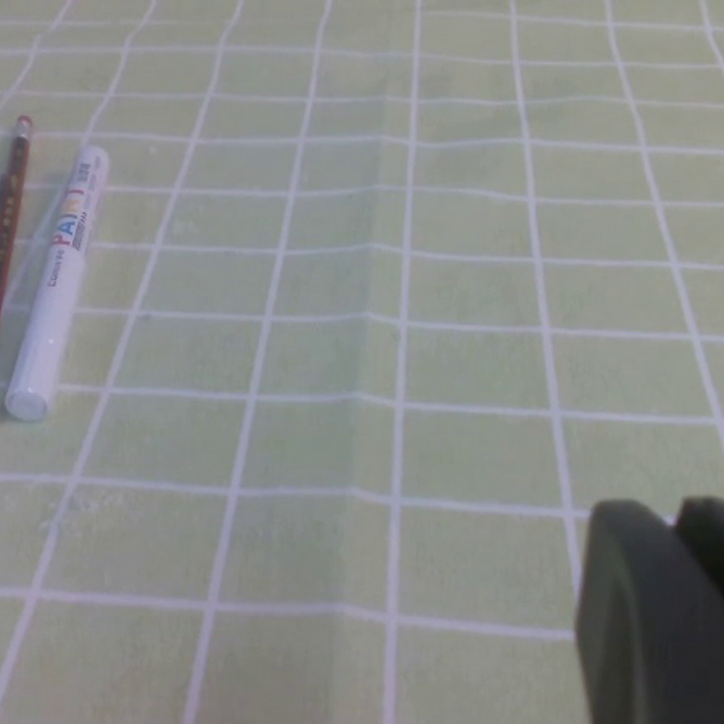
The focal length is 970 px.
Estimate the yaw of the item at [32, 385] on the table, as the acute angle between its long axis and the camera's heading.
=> around 3 degrees
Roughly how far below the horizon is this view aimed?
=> around 42 degrees
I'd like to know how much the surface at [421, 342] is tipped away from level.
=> around 0 degrees
